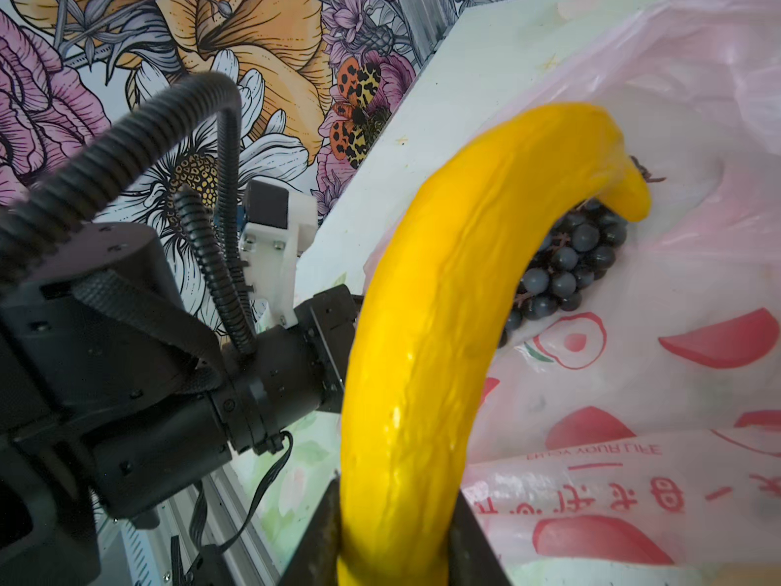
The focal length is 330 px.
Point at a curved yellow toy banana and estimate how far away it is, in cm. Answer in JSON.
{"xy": [551, 159], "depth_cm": 7.4}
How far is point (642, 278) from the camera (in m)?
0.252
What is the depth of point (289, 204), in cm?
21.7
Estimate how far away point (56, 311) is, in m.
0.115
